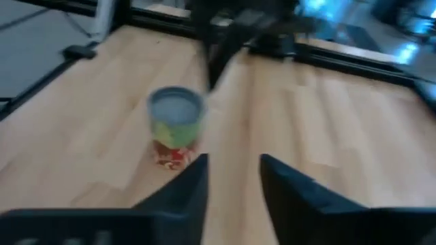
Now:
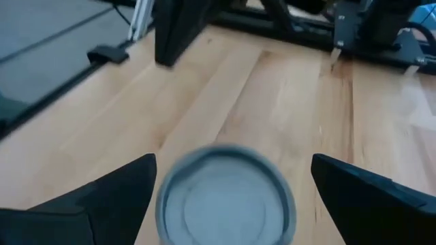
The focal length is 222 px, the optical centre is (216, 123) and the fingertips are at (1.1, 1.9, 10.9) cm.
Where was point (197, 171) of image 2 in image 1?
[163, 98]
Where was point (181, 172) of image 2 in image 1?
[155, 95]
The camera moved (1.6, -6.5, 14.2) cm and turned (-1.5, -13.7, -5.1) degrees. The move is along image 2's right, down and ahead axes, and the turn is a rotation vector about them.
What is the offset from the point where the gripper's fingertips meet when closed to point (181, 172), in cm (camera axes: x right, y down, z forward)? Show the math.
Match in image 1: (155, 95)
Lens distortion: small
Without the rotation = (155, 95) rotated by (1.5, 13.7, 5.1) degrees = (212, 87)
Shift in y = 87 - 172 = -85 px
Pixels from centre = 87 - 123 = -36 px
Depth = (focal length * move down - pixels from centre * move ahead) / shift = (222 * (-6.5) - (-36) * 14.2) / (-85) = (-1443 - (-511.2)) / (-85) = -931.8 / (-85) = 11.0 cm
Right of the camera = (x - centre x) * depth / focal length = (181 - 216) * 11.0 / 222 = -1.7 cm
Down from the camera = (y - centre y) * depth / focal length = (172 - 123) * 11.0 / 222 = 2.4 cm
From the fingertips = (right, down, depth) - fingertips = (-1.7, 2.4, 11.0) - (1.1, 1.9, 10.9) = (-2.8, 0.5, 0.1) cm
Between the fingers? maybe
